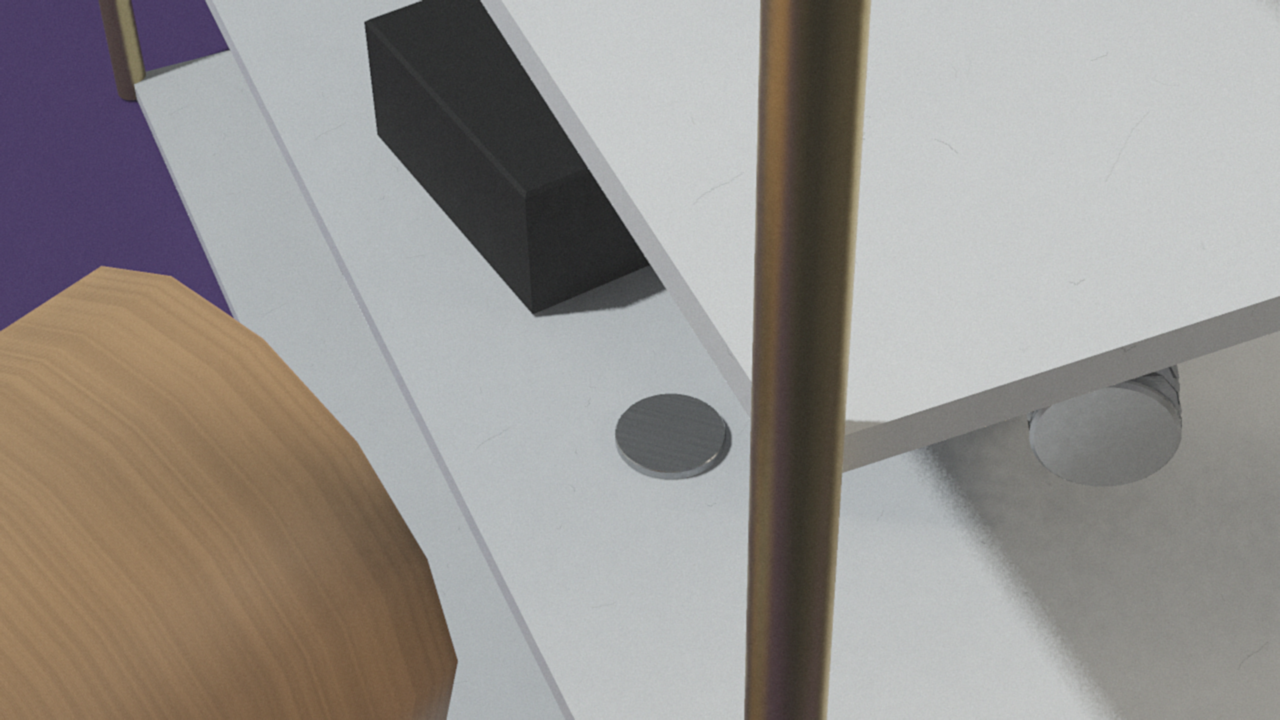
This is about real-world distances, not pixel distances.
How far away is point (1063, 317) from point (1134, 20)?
5.7 cm

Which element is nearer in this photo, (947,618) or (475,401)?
(947,618)

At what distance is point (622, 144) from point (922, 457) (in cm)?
16.2

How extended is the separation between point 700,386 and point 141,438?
0.702 ft

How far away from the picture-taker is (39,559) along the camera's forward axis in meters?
0.232

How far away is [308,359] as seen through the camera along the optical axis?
0.647 meters

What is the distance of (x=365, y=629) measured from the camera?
0.248 meters

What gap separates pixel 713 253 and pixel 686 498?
0.522 feet

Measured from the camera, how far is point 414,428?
0.627 meters

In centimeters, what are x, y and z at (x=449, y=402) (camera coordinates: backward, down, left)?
(-44.4, 0.8, 3.5)

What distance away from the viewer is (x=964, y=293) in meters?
0.265

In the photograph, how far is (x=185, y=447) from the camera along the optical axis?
9.54 inches

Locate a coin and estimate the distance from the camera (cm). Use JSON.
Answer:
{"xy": [670, 436], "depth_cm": 43.4}

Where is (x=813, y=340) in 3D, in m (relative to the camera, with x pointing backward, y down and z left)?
(-0.231, -0.002, -0.017)

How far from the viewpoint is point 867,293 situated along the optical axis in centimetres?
26.5

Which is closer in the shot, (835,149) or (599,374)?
(835,149)

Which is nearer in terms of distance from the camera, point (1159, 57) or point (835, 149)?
point (835, 149)

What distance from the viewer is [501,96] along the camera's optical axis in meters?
0.461
